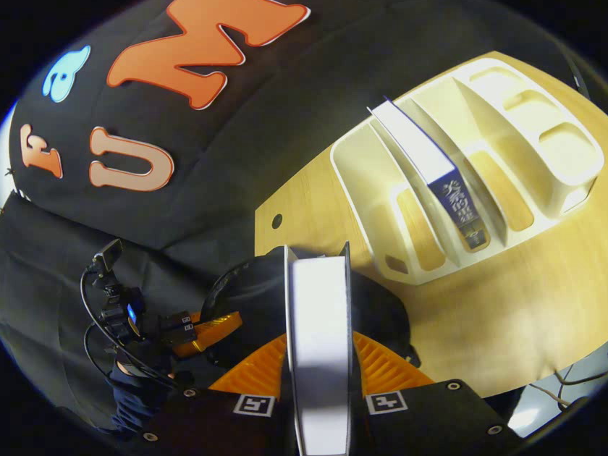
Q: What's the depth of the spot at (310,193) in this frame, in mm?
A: 688 millimeters
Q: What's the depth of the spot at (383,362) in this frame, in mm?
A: 92 millimeters
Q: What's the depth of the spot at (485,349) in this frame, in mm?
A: 221 millimeters
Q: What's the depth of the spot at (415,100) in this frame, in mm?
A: 263 millimeters
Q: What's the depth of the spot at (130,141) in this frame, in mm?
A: 447 millimeters
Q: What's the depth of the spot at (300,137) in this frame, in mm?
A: 620 millimeters
